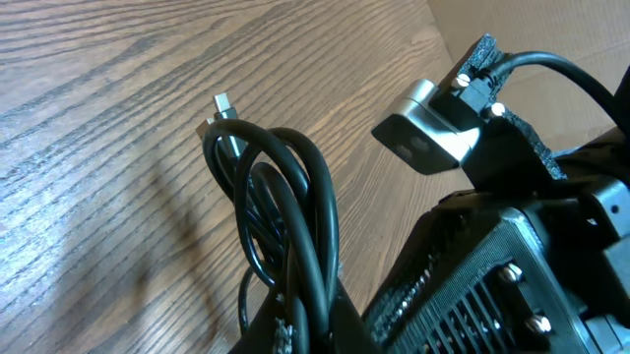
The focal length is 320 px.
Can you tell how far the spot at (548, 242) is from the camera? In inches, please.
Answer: 4.6 inches
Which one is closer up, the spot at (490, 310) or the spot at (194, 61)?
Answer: the spot at (490, 310)
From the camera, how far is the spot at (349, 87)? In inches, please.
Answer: 15.4 inches
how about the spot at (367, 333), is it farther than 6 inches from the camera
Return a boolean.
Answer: false
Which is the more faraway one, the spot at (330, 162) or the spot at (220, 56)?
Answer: the spot at (330, 162)
